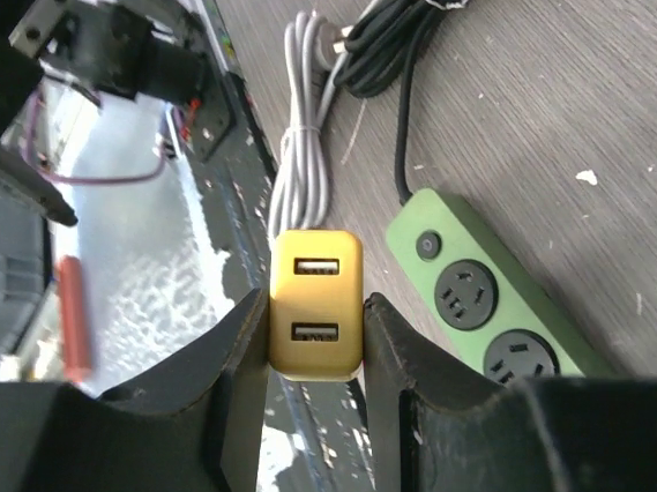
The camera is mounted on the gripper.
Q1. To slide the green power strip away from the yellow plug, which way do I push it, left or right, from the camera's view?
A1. right

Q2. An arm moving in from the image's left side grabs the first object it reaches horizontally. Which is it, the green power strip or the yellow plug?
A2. the yellow plug

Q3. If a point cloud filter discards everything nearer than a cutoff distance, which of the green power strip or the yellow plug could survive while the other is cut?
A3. the green power strip

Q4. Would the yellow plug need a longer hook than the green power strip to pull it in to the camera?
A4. no

